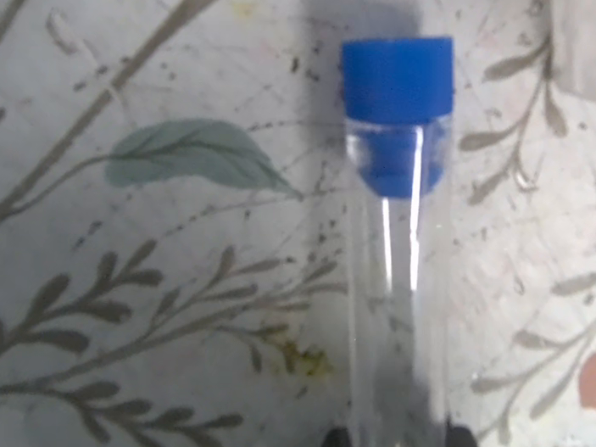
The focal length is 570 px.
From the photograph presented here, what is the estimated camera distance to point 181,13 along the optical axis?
82 millimetres

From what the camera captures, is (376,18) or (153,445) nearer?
(376,18)

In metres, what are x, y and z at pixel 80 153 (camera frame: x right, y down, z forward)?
(-0.030, -0.010, 0.088)

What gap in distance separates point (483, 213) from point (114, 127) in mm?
57

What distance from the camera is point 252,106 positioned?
0.086 metres

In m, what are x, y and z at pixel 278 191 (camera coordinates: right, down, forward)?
(-0.002, -0.005, 0.089)

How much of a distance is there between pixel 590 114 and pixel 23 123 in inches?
3.35

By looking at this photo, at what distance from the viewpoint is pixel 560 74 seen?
0.080m

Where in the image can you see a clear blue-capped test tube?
(397, 93)

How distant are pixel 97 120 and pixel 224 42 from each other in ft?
0.068

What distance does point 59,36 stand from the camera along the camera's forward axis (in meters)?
0.083

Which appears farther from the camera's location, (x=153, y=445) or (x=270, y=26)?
(x=153, y=445)

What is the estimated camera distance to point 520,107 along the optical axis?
3.34 inches

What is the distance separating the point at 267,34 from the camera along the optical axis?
82mm

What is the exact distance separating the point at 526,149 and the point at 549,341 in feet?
0.108

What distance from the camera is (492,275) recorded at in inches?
3.70

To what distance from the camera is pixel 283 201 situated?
90 millimetres
